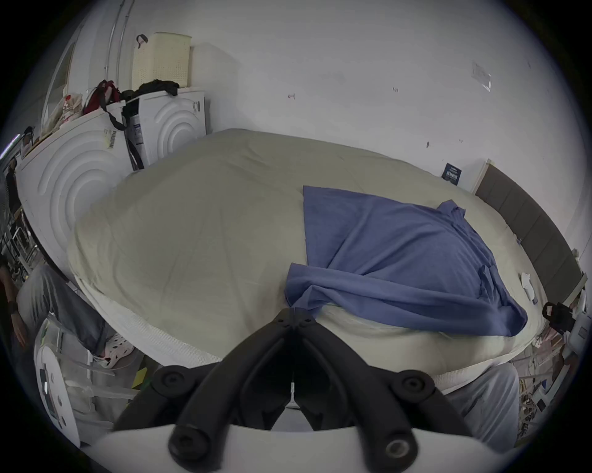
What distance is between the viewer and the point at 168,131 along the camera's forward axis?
2.197ft

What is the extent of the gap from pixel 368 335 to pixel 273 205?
306 mm

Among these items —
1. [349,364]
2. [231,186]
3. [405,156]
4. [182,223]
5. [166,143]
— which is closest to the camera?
[349,364]

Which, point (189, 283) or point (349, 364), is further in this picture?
point (189, 283)

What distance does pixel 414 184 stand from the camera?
0.627m

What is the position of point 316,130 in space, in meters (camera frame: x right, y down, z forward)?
(0.134, -0.709, 1.011)

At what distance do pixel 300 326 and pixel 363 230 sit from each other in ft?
0.989

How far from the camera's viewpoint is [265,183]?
0.444 metres

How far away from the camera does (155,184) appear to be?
418 mm

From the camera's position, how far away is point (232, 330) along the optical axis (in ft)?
0.605

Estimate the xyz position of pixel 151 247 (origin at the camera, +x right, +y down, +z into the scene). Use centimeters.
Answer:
(-27.2, 1.9, 25.6)

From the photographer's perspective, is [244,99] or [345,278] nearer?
[345,278]

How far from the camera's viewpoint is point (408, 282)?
255 millimetres

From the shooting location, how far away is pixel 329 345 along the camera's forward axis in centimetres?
6.8

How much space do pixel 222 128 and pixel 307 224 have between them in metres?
1.249

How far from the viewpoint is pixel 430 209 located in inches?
17.43

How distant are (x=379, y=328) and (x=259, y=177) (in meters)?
0.451

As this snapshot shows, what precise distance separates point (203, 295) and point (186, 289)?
30mm

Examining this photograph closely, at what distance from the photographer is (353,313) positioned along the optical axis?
0.682 feet

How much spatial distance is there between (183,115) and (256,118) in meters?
0.494

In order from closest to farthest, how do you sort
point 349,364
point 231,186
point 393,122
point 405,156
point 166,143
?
1. point 349,364
2. point 231,186
3. point 166,143
4. point 393,122
5. point 405,156

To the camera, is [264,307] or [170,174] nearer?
[264,307]

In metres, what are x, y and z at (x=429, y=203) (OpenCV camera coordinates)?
(0.491, -0.126, 0.516)
